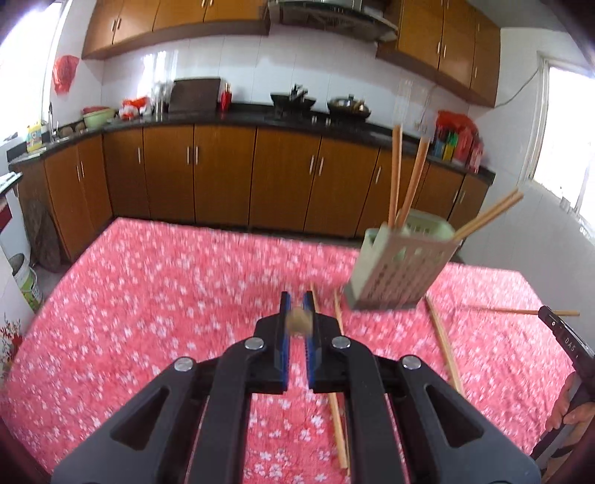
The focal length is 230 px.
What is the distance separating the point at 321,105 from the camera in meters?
1.626

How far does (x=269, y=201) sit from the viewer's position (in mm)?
1475

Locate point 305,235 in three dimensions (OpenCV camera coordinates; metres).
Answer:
(0.067, -0.058, 1.655)

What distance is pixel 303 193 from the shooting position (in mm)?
1459

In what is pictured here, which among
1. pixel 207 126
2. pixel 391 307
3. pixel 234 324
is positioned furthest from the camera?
pixel 207 126

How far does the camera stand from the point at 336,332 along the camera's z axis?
0.085 metres

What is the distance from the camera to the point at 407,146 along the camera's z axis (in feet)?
4.957

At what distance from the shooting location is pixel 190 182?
1350mm

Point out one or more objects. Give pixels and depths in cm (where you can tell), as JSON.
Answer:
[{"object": "perforated utensil holder", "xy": [400, 272], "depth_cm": 28.9}, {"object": "red floral tablecloth", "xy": [149, 305], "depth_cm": 26.3}, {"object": "bamboo chopstick", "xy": [298, 322]}]

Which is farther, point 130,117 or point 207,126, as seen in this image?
point 130,117

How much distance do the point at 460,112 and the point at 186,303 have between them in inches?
104.52

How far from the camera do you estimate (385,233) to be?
253 mm

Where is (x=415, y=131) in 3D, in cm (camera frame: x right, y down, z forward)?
(111.3, -104.2, 174.7)

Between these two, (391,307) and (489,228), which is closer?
(391,307)

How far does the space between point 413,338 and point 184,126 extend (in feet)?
4.822

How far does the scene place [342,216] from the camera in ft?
5.171

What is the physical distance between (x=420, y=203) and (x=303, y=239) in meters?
0.936

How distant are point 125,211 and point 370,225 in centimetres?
190.2
